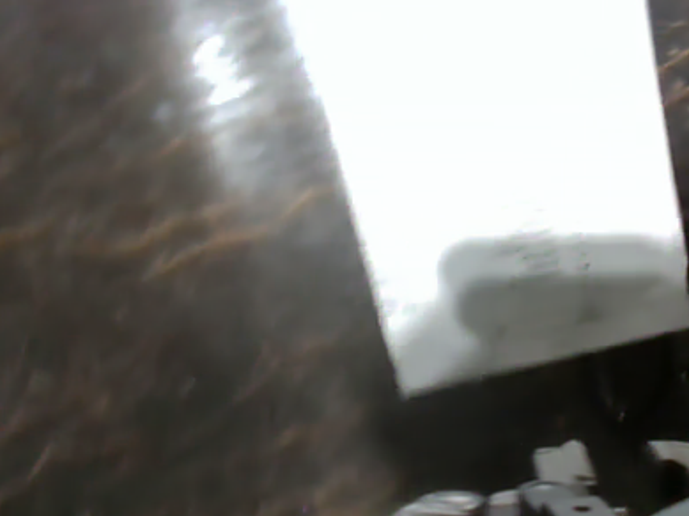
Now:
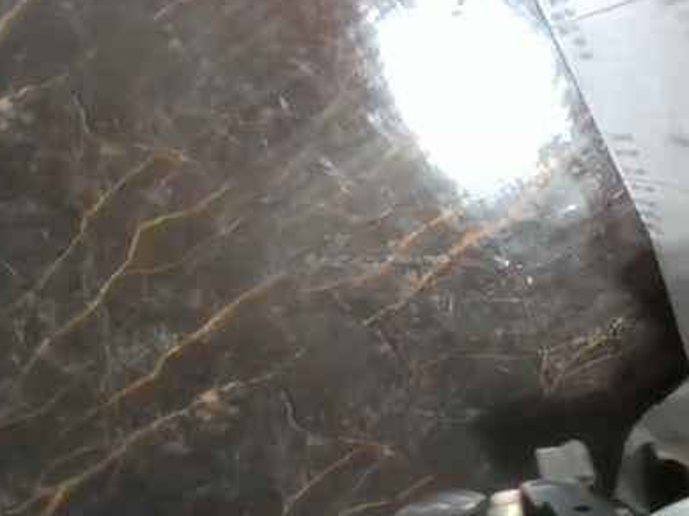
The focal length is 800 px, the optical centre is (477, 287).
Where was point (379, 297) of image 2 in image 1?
[129, 268]
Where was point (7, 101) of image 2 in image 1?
out of view
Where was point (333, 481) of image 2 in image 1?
[49, 417]
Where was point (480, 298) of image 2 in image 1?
[218, 291]
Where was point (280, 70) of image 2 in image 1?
[82, 53]
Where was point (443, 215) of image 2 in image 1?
[202, 214]
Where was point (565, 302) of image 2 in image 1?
[289, 310]
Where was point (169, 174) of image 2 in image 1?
out of view
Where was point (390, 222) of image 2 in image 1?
[153, 208]
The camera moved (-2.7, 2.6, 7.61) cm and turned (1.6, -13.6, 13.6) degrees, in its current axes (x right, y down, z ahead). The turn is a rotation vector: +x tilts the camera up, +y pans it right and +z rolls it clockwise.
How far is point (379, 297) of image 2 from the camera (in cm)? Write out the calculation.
Same point in image 1: (129, 268)
Lens distortion: small
Corrected for the turn = (129, 268) rotated by (-1.6, 13.6, -13.6) degrees = (343, 346)
Disparity in y = 346 - 297 = 49 px
Pixels from centre = 346 - 287 = 59 px
Depth = (focal length × move down - pixels from centre × move ahead) / disparity = (800 × 2.6 - 59 × 7.61) / 49 = (2080 - 448.99) / 49 = 1631.01 / 49 = 33.3 cm
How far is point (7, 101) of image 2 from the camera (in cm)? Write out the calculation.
Same point in image 1: out of view, so can't triangulate
Depth ≈ 33.0 cm
